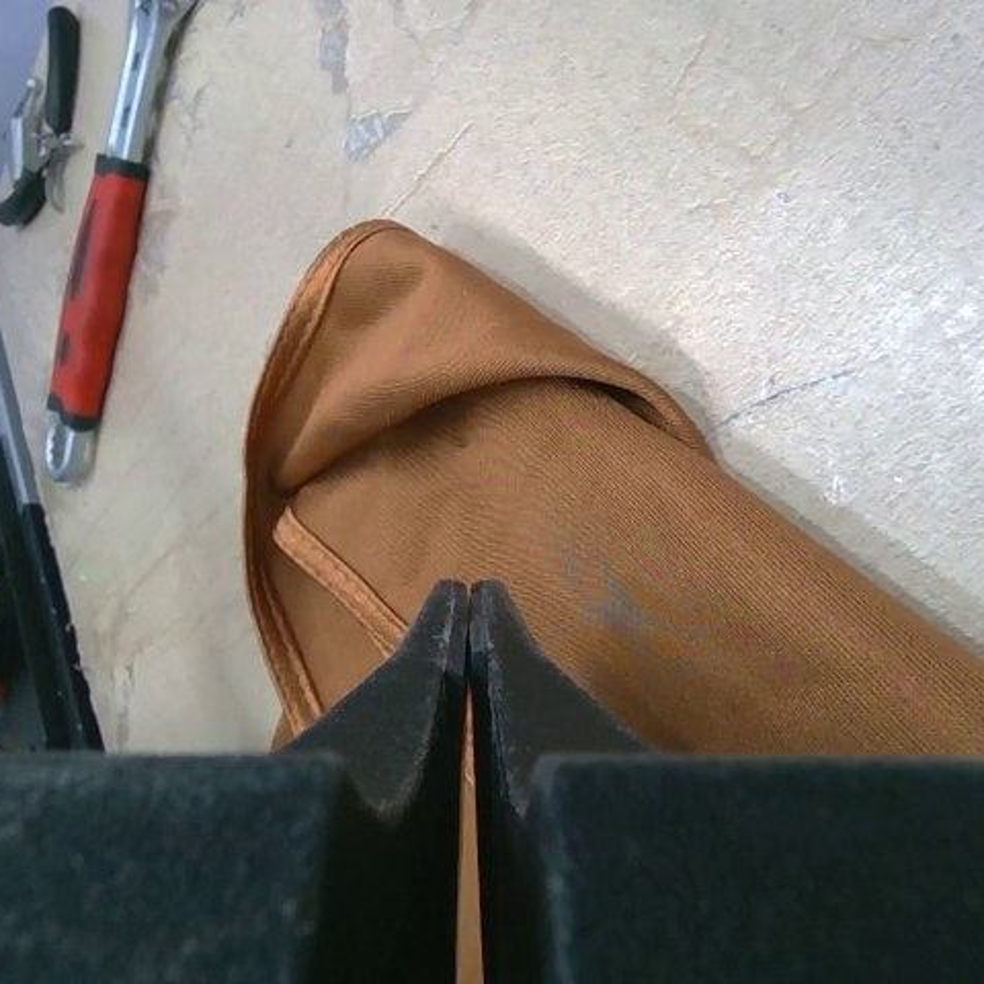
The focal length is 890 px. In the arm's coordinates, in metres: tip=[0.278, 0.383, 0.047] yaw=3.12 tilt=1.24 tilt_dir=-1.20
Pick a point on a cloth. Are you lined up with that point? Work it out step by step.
Cloth: pixel (470, 456)
Spot straight below the gripper: (571, 603)
Gap right in the image ≈ -0.027 m
Gap up in the image ≈ 0.031 m
Image right, in the arm's axes = (cos(yaw), sin(yaw)) = (cos(3.12), sin(3.12)) = (-1.000, 0.022)
Image up, in the arm's axes = (-sin(yaw), cos(yaw)) = (-0.022, -1.000)
Move = gap right × image right + gap up × image up = -0.027 × (-1.000, 0.022) + 0.031 × (-0.022, -1.000) = (0.026, -0.032) m
Goal = tip + move = (0.278, 0.383) + (0.026, -0.032) = (0.304, 0.351) m
Distance to move = √(0.026² + (-0.032)²) = 0.041 m
Lined up (within 0.02 m)? 0.041 ≥ 0.02, so no
